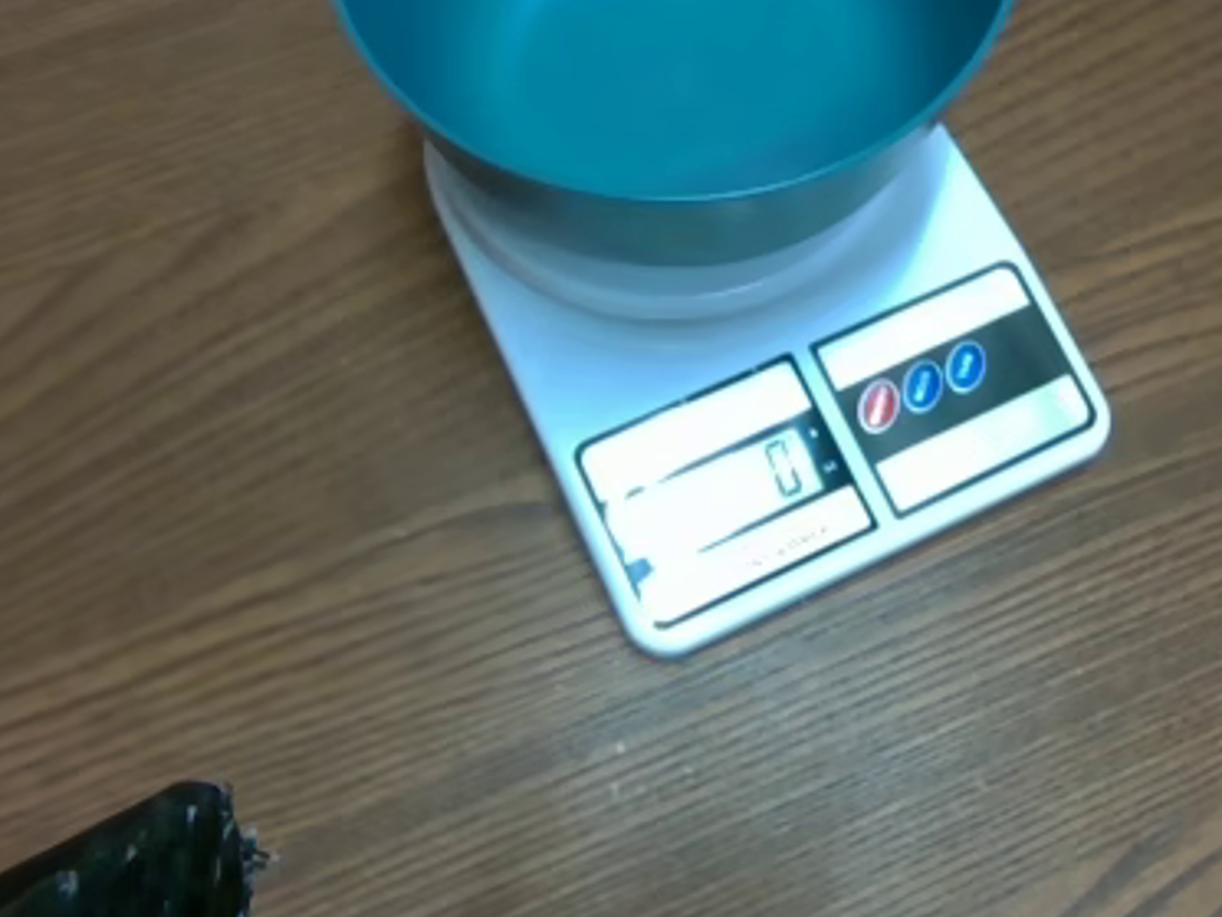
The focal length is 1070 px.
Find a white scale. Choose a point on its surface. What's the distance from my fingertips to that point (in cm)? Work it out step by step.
Where the fingertips would meet: at (754, 846), depth: about 9.5 cm
White scale: at (809, 399), depth: about 30.1 cm
Forward = object depth - fingertip depth = 30.1 - 9.5 = 20.6 cm
Right of the fingertips: about 1.3 cm
Down from the fingertips: about -5.3 cm
Straight-line distance = sqrt(forward^2 + right^2 + down^2) = sqrt(20.6^2 + 1.3^2 + (-5.3)^2) = 21.3 cm
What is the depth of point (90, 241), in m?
0.333
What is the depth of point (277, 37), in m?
0.361
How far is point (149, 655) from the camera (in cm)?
29.0
